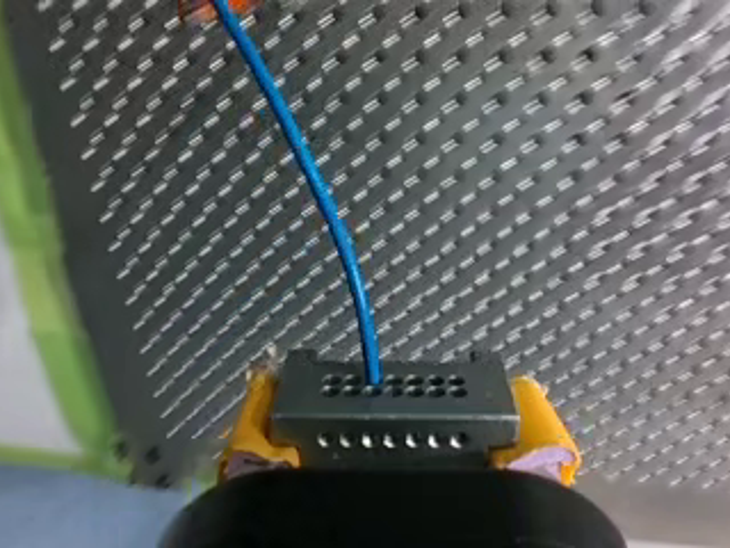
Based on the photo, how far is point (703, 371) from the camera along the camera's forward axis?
39.5cm

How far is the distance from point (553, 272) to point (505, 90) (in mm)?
107

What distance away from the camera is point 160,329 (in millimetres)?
468

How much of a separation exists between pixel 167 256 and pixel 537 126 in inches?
9.29

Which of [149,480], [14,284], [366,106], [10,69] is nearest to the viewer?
[366,106]

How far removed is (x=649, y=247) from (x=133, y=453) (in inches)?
16.12

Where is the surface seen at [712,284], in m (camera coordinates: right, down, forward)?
(0.187, 0.006, 0.366)

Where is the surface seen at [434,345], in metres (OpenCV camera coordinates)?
(0.044, 0.045, 0.427)

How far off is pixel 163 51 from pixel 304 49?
7.6cm

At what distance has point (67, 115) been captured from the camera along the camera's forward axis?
39.4 cm

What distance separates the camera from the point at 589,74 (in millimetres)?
322

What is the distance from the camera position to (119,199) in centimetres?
42.0

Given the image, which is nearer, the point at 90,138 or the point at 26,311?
the point at 90,138

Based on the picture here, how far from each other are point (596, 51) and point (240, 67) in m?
0.174

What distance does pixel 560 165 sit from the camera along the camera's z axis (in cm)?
34.8

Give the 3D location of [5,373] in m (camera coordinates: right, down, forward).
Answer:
(-0.270, 0.075, 0.527)

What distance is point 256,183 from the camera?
1.283 feet

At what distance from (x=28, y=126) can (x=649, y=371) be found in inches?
15.33

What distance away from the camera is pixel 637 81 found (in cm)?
31.9

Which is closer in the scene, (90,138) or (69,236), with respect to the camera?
(90,138)

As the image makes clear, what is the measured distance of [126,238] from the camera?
0.432 meters

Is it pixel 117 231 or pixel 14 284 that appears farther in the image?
pixel 14 284

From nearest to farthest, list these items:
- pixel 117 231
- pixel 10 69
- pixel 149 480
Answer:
pixel 10 69 < pixel 117 231 < pixel 149 480
